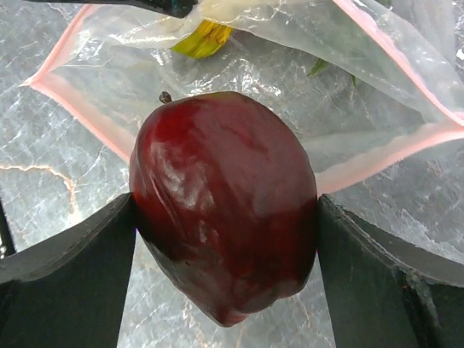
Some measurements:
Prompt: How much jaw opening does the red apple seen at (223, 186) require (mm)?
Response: About 67 millimeters across.

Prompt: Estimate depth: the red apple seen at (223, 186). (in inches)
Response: The depth is 4.6 inches.

